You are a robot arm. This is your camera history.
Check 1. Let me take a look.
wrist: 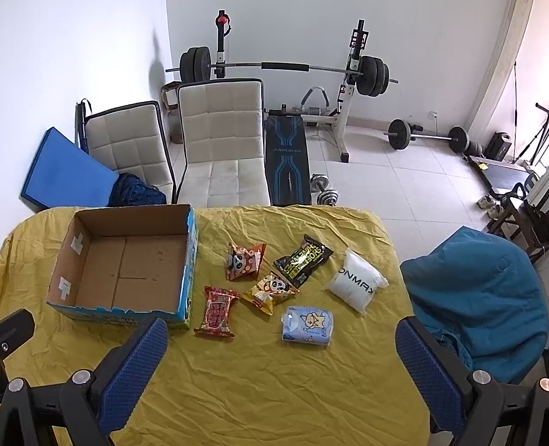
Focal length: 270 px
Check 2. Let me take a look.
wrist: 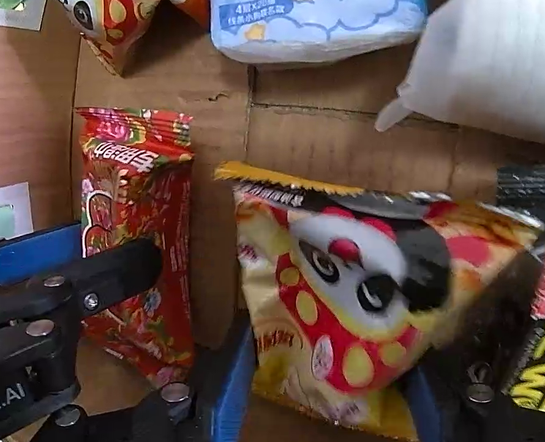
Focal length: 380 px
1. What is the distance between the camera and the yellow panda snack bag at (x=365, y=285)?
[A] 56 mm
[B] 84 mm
[B]
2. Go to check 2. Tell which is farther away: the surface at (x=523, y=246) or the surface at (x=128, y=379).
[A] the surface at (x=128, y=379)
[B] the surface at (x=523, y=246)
[A]
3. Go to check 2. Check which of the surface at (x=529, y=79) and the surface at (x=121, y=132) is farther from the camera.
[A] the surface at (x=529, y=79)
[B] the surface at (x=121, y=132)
[B]
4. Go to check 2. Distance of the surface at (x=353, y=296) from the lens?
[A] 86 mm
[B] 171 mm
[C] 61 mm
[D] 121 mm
[A]
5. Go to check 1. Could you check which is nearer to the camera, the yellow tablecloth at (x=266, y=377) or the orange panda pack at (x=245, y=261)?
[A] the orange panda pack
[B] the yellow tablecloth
[B]
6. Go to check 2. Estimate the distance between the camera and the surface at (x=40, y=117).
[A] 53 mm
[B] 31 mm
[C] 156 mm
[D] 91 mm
[C]
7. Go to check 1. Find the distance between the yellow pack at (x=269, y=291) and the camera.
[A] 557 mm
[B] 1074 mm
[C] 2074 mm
[A]
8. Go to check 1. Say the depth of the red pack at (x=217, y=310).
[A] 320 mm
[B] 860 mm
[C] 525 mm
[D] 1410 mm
[C]
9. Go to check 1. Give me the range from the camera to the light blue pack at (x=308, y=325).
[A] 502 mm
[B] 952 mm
[A]
